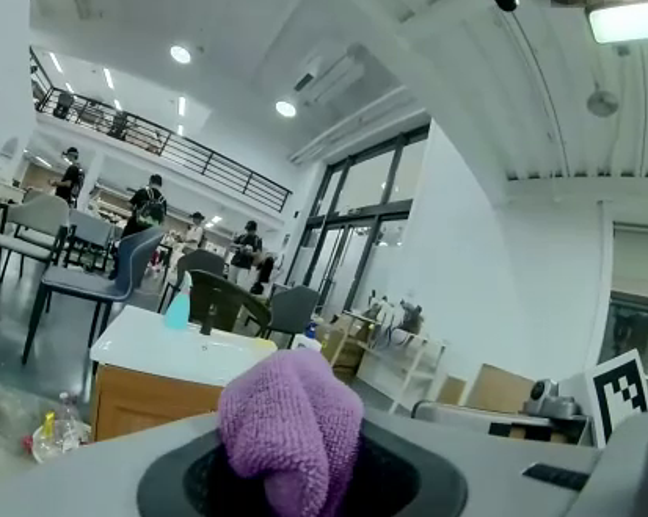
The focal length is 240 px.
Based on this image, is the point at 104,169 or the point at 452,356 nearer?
the point at 452,356

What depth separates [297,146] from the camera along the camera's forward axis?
22.083ft

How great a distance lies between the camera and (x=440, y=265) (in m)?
2.81

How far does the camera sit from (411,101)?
3926mm

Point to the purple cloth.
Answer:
[292,431]

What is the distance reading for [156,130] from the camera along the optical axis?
464.9 centimetres

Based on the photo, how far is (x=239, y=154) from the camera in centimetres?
594.0

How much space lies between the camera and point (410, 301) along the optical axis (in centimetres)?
293.7

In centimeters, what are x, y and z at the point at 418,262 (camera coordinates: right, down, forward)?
(124.2, 3.6, 307.5)

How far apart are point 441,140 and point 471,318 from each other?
2.71 meters

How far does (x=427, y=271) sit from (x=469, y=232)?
27.34 inches

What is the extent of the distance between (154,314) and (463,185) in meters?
3.48

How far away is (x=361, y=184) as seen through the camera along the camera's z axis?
5123 mm

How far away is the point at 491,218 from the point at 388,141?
3.12 meters

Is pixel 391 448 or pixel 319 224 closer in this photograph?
pixel 391 448

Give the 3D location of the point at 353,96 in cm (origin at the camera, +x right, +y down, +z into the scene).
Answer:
(67.2, -338.0, 454.6)

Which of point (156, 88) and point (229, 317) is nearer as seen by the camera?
point (229, 317)

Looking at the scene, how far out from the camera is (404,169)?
167.85 inches
